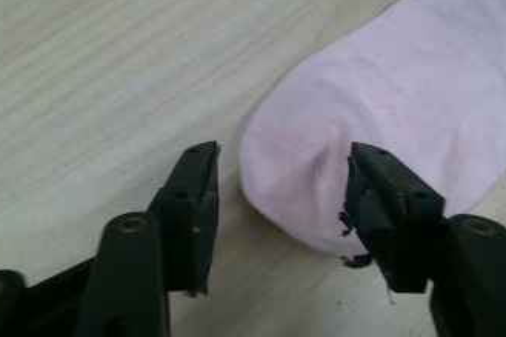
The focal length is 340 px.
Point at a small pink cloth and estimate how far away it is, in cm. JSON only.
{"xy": [446, 86], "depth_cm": 13.8}
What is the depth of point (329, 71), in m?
0.14
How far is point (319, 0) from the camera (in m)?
0.14
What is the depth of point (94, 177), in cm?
11.9
